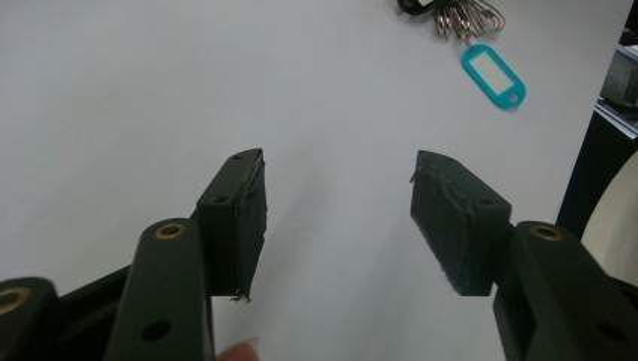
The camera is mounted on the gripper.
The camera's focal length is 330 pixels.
measured depth of the teal tag (cm):
20
the teal tag maximum length (cm):
5
